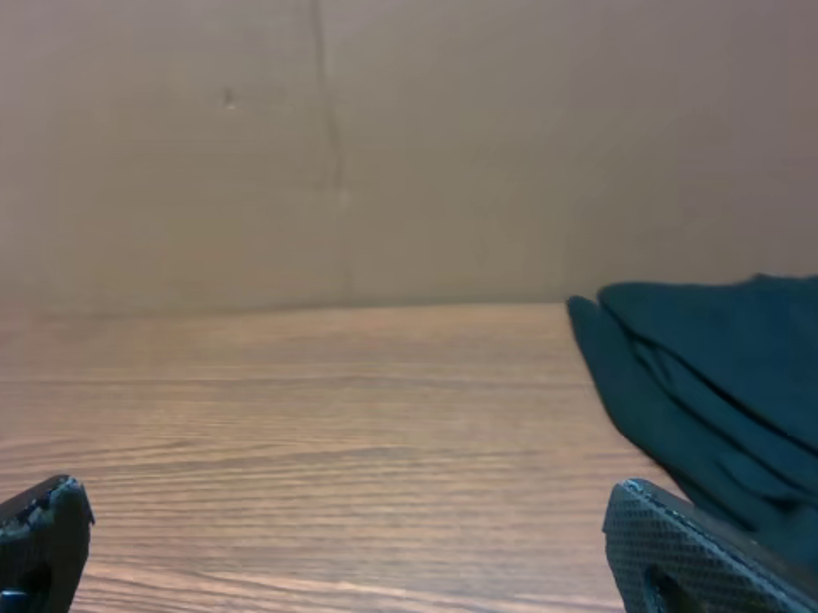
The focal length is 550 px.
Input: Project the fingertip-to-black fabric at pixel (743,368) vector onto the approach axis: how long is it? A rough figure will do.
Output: 29 centimetres
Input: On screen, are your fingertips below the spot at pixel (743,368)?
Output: Yes
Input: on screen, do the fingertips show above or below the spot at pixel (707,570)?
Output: Above
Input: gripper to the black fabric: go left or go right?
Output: Right
